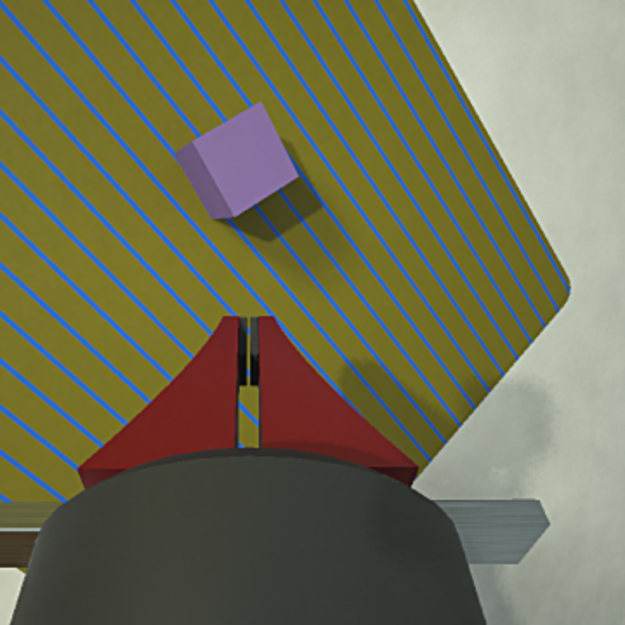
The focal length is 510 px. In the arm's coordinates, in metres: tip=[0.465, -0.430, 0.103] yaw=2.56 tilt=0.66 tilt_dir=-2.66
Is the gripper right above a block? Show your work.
Block: at (236, 164)
Going straight down, the gripper lands at: (164, 289)
Error right in the picture ≈ 0.028 m
Error up in the picture ≈ 0.061 m
Picture right, in the arm's axes = (cos(yaw), sin(yaw)) = (cos(2.56), sin(2.56)) = (-0.836, 0.549)
Picture up, in the arm's axes = (-sin(yaw), cos(yaw)) = (-0.549, -0.836)
Move = error right · picture right + error up · picture up = 0.028 · (-0.836, 0.549) + 0.061 · (-0.549, -0.836) = (-0.057, -0.036) m
Goal = tip + move = (0.465, -0.430) + (-0.057, -0.036) = (0.408, -0.466) m
Length of the move = √((-0.057)² + (-0.036)²) = 0.067 m
Lined up (within 0.02 m)? 0.067 ≥ 0.02, so no
